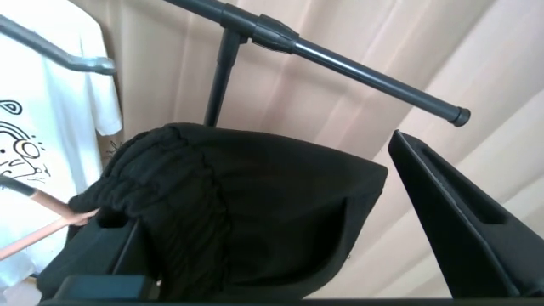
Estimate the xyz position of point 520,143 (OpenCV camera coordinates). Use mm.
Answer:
(560, -20, 606)

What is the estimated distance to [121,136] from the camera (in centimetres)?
68.4

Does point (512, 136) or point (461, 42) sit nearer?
point (461, 42)

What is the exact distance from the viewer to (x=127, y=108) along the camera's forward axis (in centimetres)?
63.4

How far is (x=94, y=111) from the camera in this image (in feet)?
2.023

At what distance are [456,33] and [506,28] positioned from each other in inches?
2.98

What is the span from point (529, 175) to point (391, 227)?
0.350 m

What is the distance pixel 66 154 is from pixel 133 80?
0.736 feet

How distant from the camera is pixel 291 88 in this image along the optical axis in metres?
0.599

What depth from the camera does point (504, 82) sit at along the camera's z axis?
0.531m

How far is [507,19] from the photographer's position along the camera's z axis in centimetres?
46.2

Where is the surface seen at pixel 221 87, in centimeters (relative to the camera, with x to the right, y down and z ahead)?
(-6.0, -8.3, 35.1)

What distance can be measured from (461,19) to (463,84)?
12.8 centimetres

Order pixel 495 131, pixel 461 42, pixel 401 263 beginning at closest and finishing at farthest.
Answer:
pixel 461 42 < pixel 495 131 < pixel 401 263

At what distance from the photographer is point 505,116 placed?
57.4 centimetres

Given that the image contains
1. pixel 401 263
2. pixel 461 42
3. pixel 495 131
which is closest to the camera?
pixel 461 42

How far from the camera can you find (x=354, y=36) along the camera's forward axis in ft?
1.688

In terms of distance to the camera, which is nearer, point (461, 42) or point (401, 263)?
point (461, 42)

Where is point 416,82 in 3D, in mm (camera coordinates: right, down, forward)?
(299, -141, 555)

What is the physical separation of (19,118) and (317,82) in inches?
23.13

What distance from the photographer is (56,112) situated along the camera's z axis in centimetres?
54.4

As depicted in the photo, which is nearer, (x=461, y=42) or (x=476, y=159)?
(x=461, y=42)

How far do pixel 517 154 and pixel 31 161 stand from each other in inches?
43.40
